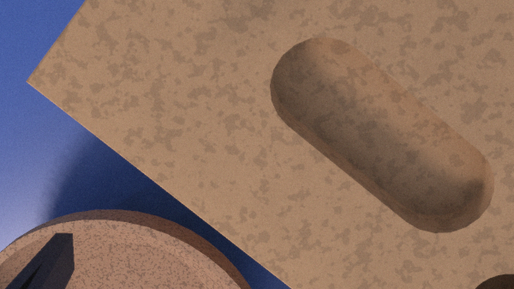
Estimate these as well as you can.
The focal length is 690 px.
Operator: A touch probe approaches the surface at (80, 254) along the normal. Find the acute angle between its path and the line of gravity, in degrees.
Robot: 33 degrees.
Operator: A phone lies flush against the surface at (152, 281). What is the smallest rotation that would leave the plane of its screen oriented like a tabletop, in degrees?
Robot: 0 degrees.
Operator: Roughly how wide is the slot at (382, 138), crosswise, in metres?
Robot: 0.023 meters.
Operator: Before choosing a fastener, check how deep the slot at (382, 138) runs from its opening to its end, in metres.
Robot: 0.009 meters.
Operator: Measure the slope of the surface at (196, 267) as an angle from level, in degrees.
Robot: 32 degrees.
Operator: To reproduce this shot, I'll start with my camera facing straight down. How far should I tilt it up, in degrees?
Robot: 22 degrees.
